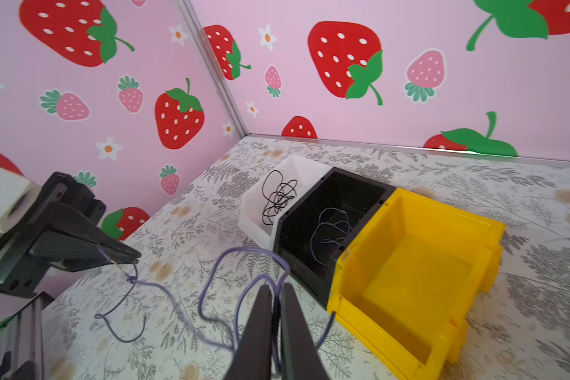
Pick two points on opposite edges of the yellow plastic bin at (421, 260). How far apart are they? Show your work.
Physical span ≈ 18.0 cm
Edge pixels: (376, 355), (446, 205)
Span in the image = √((446 - 376)² + (355 - 205)²) = 166 px
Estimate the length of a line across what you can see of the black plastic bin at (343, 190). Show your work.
Physical span ≈ 18.1 cm
Edge pixels: (294, 276), (354, 174)
Span in the image = √((354 - 294)² + (276 - 174)²) = 118 px
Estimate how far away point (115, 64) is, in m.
0.673
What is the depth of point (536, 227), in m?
0.318
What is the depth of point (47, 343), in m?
0.486
